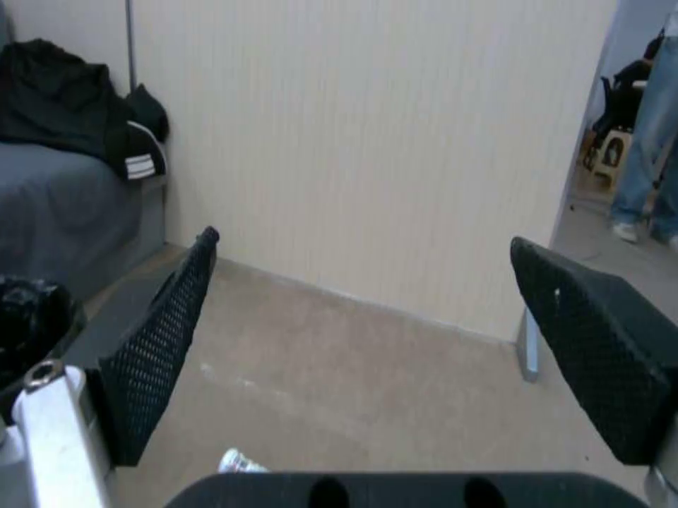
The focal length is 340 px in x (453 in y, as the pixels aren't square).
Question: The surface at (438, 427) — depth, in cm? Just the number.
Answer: 77.6

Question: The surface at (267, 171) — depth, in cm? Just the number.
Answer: 109.6

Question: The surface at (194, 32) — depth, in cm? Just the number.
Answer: 102.8

